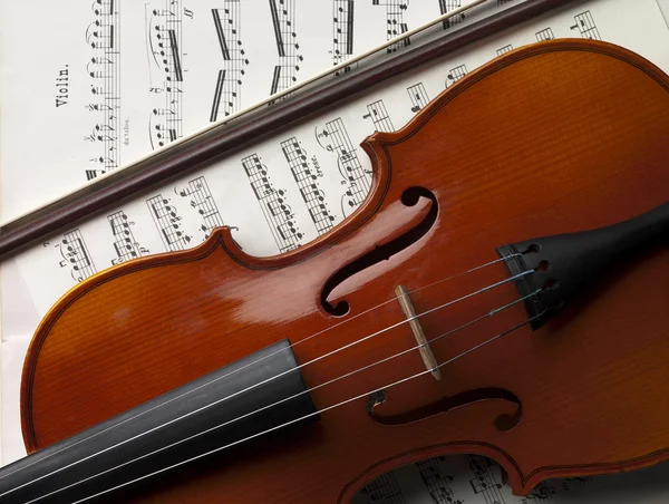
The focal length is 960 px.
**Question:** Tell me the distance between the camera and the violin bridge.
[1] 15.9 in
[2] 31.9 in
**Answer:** 1

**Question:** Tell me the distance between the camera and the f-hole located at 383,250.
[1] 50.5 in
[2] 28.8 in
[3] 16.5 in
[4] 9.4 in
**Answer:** 3

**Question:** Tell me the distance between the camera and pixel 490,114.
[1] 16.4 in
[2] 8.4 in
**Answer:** 1

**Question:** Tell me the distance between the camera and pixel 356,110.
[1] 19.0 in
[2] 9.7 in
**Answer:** 1

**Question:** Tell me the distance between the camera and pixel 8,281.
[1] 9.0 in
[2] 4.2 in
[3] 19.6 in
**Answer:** 3

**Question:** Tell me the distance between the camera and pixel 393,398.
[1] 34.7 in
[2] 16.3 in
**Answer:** 2

